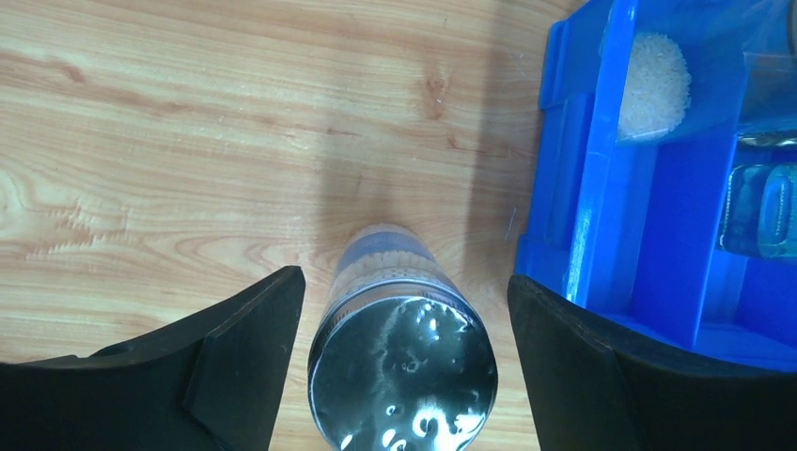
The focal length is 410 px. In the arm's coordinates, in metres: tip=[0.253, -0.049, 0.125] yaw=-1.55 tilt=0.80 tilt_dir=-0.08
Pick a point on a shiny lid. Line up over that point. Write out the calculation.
Shiny lid: at (402, 368)
Spot straight below the gripper: (403, 280)
Gap right in the picture ~ -0.003 m
Gap up in the picture ~ -0.018 m
Picture right, in the arm's axes = (cos(yaw), sin(yaw)) = (cos(-1.55), sin(-1.55)) = (0.021, -1.000)
Picture up, in the arm's axes = (-sin(yaw), cos(yaw)) = (1.000, 0.021)
Move = gap right * picture right + gap up * picture up = -0.003 * (0.021, -1.000) + (-0.018) * (1.000, 0.021) = (-0.018, 0.003) m
New position = tip + move = (0.253, -0.049) + (-0.018, 0.003) = (0.235, -0.046) m
Distance to move = sqrt((-0.018)**2 + 0.003**2) = 0.018 m
Lined up to begin with (within 0.02 m)? 0.018 < 0.02, so yes
